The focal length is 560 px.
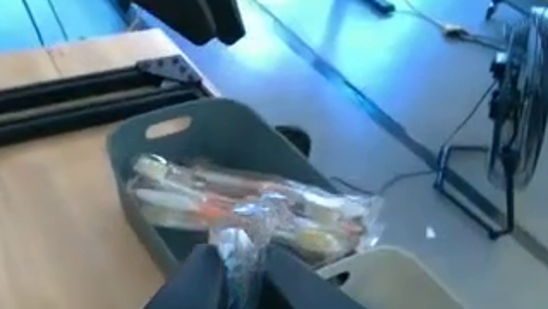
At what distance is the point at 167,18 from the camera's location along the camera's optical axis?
0.821ft

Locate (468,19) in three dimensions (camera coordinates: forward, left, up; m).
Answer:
(3.202, -1.027, 0.726)

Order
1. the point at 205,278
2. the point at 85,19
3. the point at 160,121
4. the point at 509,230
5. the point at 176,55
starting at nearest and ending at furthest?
the point at 205,278
the point at 160,121
the point at 176,55
the point at 509,230
the point at 85,19

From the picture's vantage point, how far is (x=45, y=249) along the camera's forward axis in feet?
1.453

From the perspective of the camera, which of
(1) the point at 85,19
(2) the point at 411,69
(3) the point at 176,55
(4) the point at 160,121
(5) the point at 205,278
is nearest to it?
(5) the point at 205,278

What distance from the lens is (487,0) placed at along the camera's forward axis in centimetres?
347.5

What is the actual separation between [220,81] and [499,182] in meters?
1.102

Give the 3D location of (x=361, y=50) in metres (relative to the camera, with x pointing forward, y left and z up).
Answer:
(2.755, -0.402, 0.494)

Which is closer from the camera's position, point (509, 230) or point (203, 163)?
point (203, 163)

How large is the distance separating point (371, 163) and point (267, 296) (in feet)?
6.590

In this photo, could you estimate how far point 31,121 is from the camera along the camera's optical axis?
545 mm

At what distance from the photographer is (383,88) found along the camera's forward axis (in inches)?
98.77

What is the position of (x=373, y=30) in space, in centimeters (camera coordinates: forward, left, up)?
(294.5, -48.9, 63.1)

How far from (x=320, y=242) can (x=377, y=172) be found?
166.6 centimetres

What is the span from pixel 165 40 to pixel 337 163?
1350 mm

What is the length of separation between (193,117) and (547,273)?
1.624 metres

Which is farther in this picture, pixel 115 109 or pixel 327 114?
pixel 327 114

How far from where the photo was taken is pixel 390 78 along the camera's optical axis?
8.485ft

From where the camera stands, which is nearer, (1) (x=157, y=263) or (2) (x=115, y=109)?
(1) (x=157, y=263)

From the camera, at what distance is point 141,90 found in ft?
2.074

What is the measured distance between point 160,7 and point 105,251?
0.891 feet

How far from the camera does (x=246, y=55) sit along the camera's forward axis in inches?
99.47

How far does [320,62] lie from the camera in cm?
260.0
